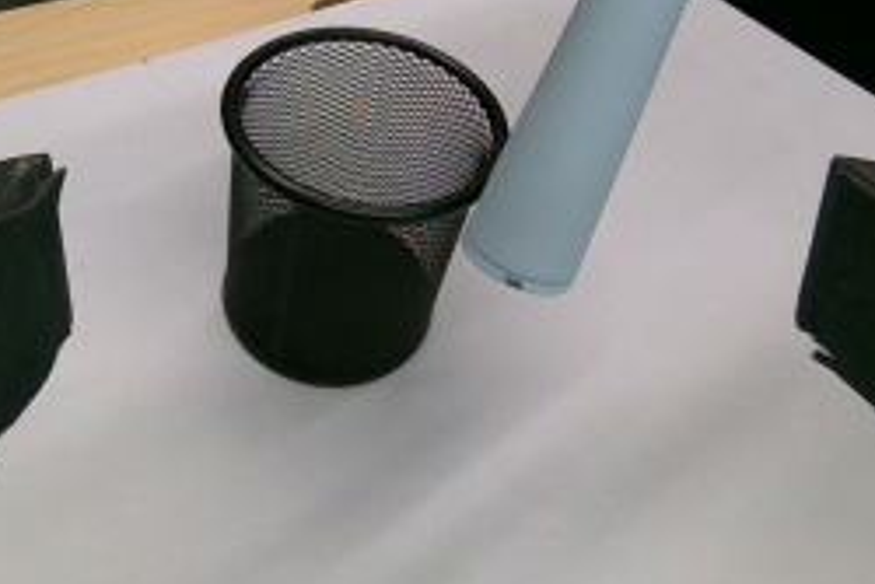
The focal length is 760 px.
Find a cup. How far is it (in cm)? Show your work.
Location: (365, 131)
Edge pixels: (364, 29), (364, 379)
Apparent size = 379 - 29 = 350 px
True size ~ 12.6 cm
Depth = focal length * true size / apparent size = 760 * 12.6 / 350 = 27.4 cm
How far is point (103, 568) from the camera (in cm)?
22.4
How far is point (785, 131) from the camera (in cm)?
44.9
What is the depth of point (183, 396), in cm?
26.6
